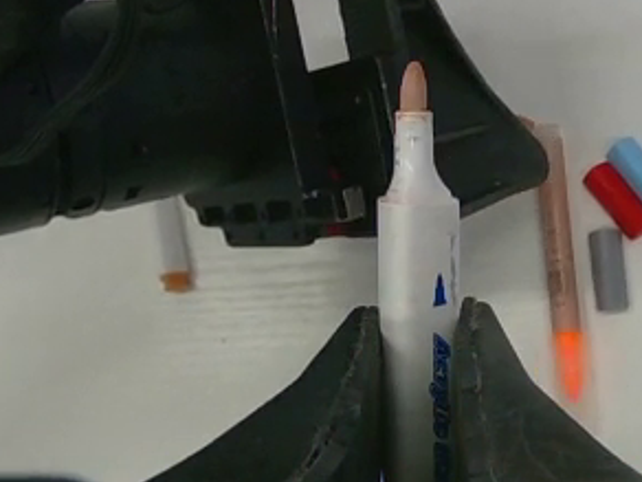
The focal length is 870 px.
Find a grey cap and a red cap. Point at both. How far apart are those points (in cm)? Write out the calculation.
Grey cap: at (605, 243), depth ≈ 32.8 cm
Red cap: at (605, 181), depth ≈ 32.9 cm
Gap in the image plane ≈ 2.3 cm
Depth gap = 32.9 − 32.8 = 0.1 cm
Straight-line distance = √(gap in the image plane² + depth gap²) = √(2.3² + 0.1²) = 2.3 cm
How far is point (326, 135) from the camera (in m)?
0.248
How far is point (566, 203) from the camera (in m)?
0.340
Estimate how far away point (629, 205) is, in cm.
32.5
